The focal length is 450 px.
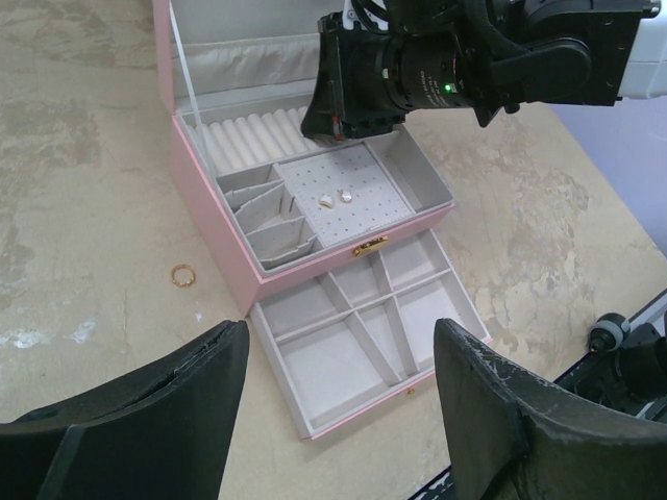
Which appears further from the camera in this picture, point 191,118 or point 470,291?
point 470,291

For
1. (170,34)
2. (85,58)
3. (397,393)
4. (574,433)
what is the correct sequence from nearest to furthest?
(574,433)
(170,34)
(397,393)
(85,58)

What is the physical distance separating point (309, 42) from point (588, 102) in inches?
10.67

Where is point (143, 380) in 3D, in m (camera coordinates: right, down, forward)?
(-0.038, 0.026, 0.092)

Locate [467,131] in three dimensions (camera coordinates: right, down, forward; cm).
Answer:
(20.0, -17.6, 65.6)

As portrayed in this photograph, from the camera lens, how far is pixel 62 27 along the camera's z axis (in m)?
0.498

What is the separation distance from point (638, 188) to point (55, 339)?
82.3 cm

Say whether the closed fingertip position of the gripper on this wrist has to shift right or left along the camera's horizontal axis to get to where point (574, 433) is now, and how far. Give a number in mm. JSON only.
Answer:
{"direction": "right", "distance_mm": 29}

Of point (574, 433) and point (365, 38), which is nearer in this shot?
point (574, 433)

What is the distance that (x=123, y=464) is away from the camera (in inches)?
2.82

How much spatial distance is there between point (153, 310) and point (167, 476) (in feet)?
1.070

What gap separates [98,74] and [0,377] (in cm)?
31.5

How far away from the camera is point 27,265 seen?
37.6 centimetres

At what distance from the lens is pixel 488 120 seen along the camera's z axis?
31.1cm

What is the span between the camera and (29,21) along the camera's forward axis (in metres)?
0.488

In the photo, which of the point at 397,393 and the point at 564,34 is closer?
the point at 564,34

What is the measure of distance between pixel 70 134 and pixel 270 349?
11.13 inches

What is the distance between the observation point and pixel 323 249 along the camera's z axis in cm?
37.3

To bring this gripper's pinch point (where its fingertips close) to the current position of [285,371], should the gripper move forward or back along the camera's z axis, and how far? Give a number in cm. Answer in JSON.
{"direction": "forward", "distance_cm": 22.3}

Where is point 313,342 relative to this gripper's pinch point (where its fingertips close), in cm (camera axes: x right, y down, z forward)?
(-2.0, 5.9, 26.8)

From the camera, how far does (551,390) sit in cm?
8.5

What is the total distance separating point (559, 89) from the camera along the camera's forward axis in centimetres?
25.6

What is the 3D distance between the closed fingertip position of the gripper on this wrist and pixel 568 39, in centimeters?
21.7

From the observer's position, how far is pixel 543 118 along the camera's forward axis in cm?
75.1

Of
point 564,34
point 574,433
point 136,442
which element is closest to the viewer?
point 574,433

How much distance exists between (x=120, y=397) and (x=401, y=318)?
0.370m

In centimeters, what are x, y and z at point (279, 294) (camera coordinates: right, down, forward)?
(-4.9, 4.2, 42.3)
